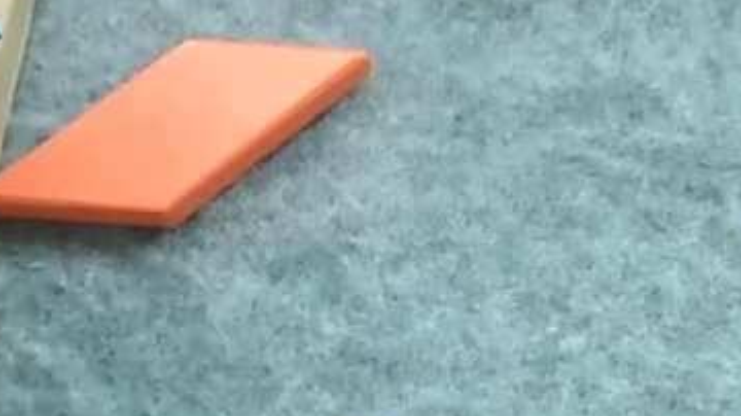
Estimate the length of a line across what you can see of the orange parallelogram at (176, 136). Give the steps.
Real size ≈ 2.7 cm
Endpoints: (134, 77), (217, 194)
Size in pixels = √((217 − 134)² + (194 − 77)²) = 143 px
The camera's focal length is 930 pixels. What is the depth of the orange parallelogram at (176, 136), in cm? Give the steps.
Depth = focal length × real size / size in pixels = 930 × 2.7 / 143 = 17.6 cm
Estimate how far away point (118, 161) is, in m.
0.166
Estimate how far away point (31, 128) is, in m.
0.177
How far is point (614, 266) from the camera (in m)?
0.174
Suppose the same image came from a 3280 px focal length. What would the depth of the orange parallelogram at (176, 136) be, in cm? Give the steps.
Depth = focal length × real size / size in pixels = 3280 × 2.7 / 143 = 61.9 cm
